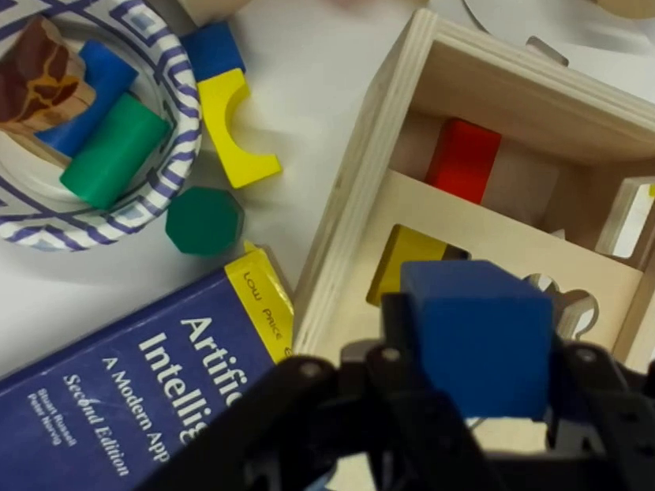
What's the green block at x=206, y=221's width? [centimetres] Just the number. 4.0
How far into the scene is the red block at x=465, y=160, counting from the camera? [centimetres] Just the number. 31.2
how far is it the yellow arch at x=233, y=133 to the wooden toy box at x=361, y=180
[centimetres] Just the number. 15.5
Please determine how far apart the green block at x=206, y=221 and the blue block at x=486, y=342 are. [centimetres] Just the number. 20.8
